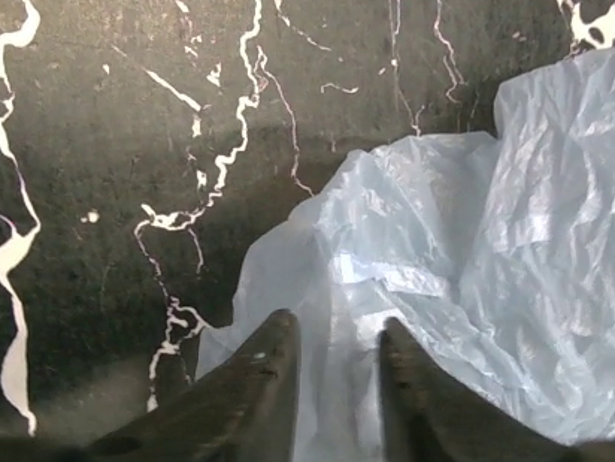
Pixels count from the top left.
(1) How far does the camera sit from point (394, 423)?
Solution: 104 mm
(2) which is deeper point (347, 263) or point (135, 353)
Solution: Point (135, 353)
(3) Depth to point (287, 27), please.
Solution: 194 mm
(4) How far does the camera sit from point (261, 135)?
Solution: 196 mm
(5) How far back from the lens is point (218, 166)?
Solution: 192 mm
(6) Quick sanity check: point (244, 97) more than 260 mm out from the camera?
Solution: No
(7) If you stretched a string from point (287, 27) straight to point (135, 353), how long would it be?
Solution: 106 mm
